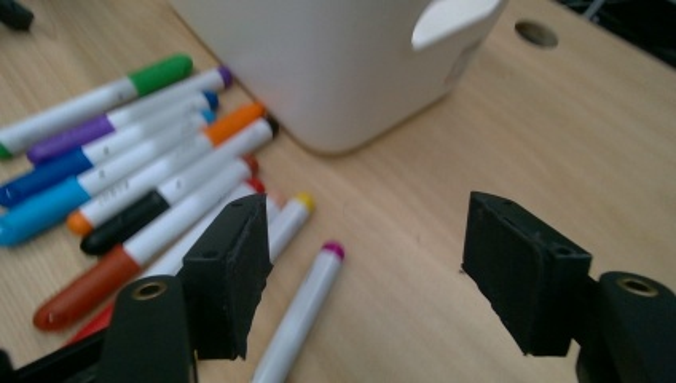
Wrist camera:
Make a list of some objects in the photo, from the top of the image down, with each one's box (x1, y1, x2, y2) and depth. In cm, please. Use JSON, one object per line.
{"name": "white plastic bin", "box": [171, 0, 504, 153], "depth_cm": 17.2}
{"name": "marker pen", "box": [0, 54, 193, 158], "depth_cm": 20.4}
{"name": "marker pen", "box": [27, 67, 231, 163], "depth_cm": 25.2}
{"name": "marker pen", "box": [0, 93, 217, 207], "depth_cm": 19.8}
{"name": "marker pen", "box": [67, 104, 265, 235], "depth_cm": 19.4}
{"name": "marker pen", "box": [0, 118, 209, 246], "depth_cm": 18.3}
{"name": "marker pen", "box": [80, 158, 257, 255], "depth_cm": 19.1}
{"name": "marker pen", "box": [33, 172, 231, 330], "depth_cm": 17.5}
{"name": "marker pen", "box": [69, 180, 314, 343], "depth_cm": 20.1}
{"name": "black plastic object", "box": [462, 192, 592, 356], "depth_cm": 8.8}
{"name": "black plastic object", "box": [80, 192, 171, 255], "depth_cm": 18.9}
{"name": "black plastic object", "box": [179, 195, 273, 359], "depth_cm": 8.3}
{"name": "marker pen", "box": [252, 241, 344, 383], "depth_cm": 16.4}
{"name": "black plastic object", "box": [96, 276, 196, 383], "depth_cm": 6.6}

